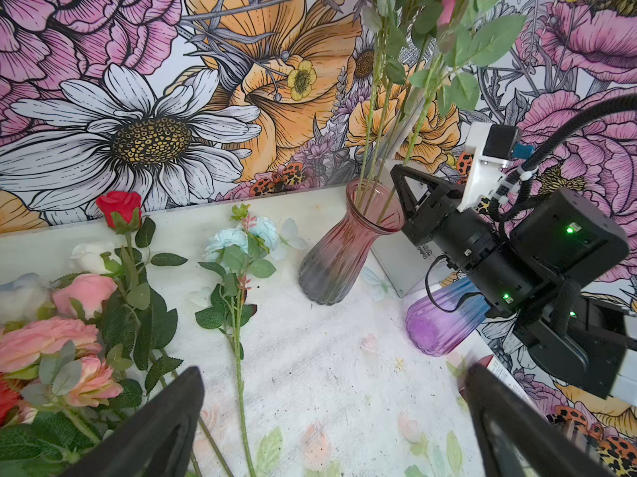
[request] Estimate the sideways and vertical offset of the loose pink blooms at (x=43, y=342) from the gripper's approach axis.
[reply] 26.8 cm left, 10.7 cm down.
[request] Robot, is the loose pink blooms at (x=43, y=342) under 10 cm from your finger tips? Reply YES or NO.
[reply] NO.
